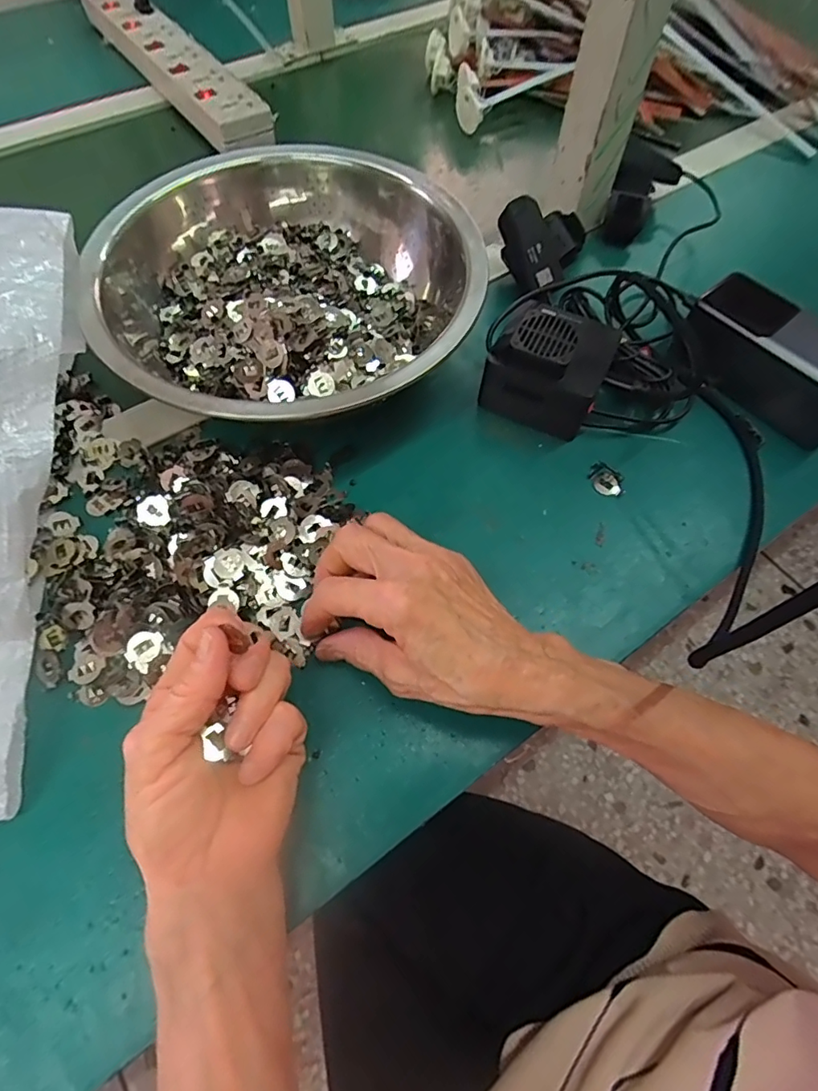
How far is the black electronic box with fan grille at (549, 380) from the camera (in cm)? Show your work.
Edge pixels: (568, 312), (521, 425)
Real span: about 8.5 cm
Span in pixels = sqrt((568 - 521)^2 + (425 - 312)^2) = 122 px
Focal length: about 520 px
Distance from the camera = focal length * real span / span in pixels = 520 * 8.5 / 122 = 36.2 cm
